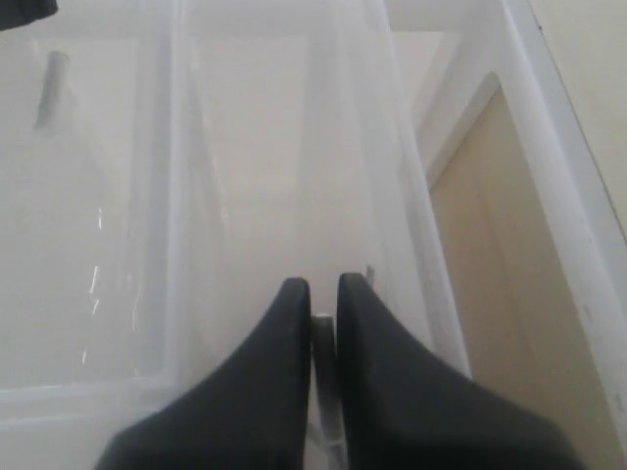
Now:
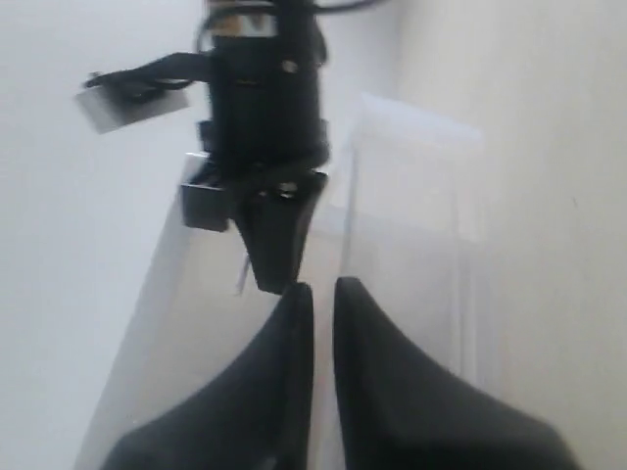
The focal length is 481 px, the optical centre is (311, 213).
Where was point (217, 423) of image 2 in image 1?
on the gripper
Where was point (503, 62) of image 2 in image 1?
out of view
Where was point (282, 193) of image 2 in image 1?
out of view
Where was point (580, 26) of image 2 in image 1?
out of view
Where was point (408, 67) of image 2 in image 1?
out of view
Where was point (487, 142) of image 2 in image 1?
out of view
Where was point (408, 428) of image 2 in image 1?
on the gripper
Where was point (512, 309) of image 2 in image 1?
[600, 0]
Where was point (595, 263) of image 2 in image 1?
out of view
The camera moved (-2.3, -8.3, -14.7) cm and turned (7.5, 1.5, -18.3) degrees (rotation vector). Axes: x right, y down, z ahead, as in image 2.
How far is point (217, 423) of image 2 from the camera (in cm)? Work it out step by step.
Same point in image 1: it moves with the camera, so can't triangulate
Estimated depth ≈ 6.0 cm
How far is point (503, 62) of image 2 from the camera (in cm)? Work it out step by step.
Same point in image 1: out of view, so can't triangulate
Estimated depth ≈ 44.1 cm
